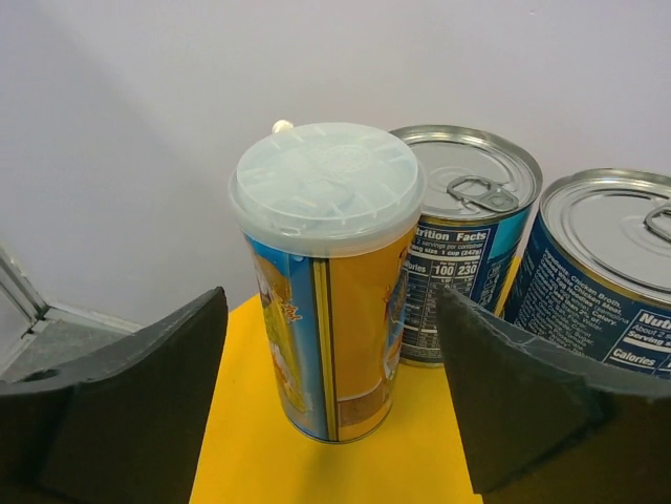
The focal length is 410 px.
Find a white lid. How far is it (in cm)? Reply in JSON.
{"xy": [329, 189], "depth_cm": 12.6}
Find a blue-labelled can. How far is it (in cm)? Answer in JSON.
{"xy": [485, 181], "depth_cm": 18.9}
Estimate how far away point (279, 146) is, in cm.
14.6
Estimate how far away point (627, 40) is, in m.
0.26
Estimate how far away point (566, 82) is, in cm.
28.3
